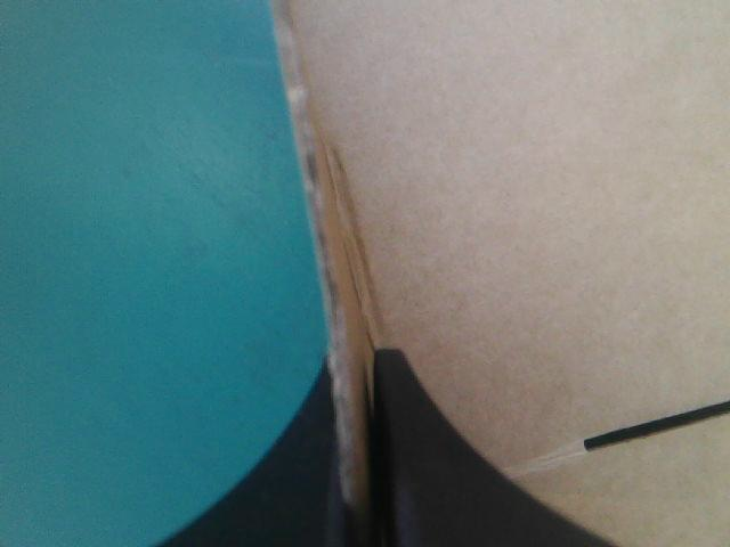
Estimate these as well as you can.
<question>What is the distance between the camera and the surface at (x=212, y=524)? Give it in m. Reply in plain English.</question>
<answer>0.063m from the camera.</answer>
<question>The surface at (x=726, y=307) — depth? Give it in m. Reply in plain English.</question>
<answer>That's 0.200m.</answer>
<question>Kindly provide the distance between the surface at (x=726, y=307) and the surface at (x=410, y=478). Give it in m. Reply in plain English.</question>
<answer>It comes to 0.177m.</answer>
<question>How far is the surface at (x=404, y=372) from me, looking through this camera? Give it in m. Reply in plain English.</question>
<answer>0.105m.</answer>
